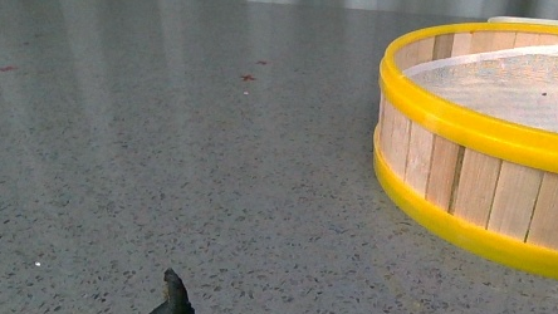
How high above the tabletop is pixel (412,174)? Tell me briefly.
Relative to the tabletop, the height of pixel (412,174) is 25 millimeters.

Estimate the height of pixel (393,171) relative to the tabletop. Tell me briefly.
Pixel (393,171) is 19 millimeters above the tabletop.

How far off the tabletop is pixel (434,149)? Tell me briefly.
Pixel (434,149) is 45 millimeters above the tabletop.

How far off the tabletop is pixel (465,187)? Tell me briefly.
Measured up from the tabletop, pixel (465,187) is at 33 millimeters.

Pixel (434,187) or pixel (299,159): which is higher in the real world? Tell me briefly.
The one that's higher is pixel (434,187).

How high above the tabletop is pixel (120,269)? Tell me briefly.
Relative to the tabletop, the height of pixel (120,269) is 0 millimeters.

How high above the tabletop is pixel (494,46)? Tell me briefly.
Pixel (494,46) is 53 millimeters above the tabletop.

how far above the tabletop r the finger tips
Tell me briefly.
The tool tip's height over the tabletop is 73 millimeters.

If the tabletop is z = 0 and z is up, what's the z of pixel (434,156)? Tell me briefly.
Pixel (434,156) is 42 millimeters above the tabletop.

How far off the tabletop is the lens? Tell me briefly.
The camera is 144 millimeters above the tabletop.

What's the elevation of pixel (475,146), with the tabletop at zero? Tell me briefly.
Pixel (475,146) is 55 millimeters above the tabletop.

